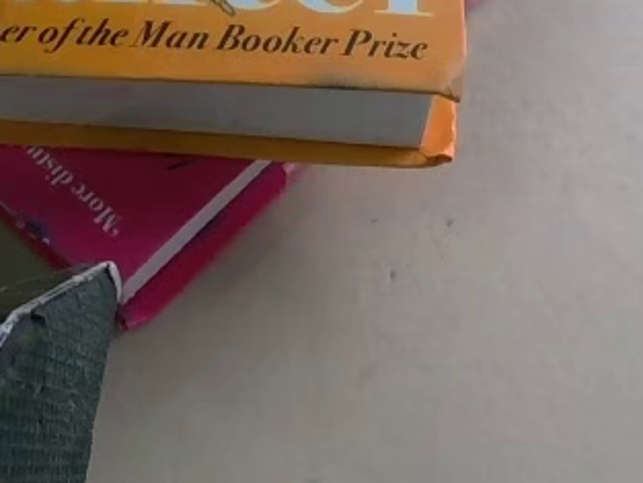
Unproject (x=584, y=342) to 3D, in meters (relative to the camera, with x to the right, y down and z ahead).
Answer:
(0.060, 0.023, 0.186)

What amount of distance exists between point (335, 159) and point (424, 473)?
6.8 centimetres

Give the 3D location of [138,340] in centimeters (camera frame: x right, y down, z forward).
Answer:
(-4.0, 2.1, 17.8)

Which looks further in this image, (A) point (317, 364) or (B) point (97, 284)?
(A) point (317, 364)

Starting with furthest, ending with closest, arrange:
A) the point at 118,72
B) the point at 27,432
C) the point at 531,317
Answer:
1. the point at 531,317
2. the point at 118,72
3. the point at 27,432

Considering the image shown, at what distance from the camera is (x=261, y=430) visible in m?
0.17

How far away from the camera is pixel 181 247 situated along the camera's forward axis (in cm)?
18.0

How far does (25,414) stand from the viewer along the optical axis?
0.250 feet

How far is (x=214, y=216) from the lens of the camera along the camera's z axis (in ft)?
0.60

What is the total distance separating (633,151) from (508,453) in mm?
87

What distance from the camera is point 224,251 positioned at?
0.19m

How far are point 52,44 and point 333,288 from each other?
0.268 ft

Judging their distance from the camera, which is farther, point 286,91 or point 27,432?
point 286,91

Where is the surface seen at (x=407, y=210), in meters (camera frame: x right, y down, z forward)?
(0.021, -0.008, 0.198)

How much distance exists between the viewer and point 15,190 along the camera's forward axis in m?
0.17

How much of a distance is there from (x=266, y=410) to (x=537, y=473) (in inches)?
2.31

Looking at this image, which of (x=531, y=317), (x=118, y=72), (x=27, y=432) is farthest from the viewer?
(x=531, y=317)

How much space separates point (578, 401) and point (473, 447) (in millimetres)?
26

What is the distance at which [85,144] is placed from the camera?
15.9cm

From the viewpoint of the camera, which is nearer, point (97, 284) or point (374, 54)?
point (97, 284)

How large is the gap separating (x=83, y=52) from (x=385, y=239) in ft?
0.28

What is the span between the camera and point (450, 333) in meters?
0.19

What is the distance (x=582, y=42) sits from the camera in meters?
0.22
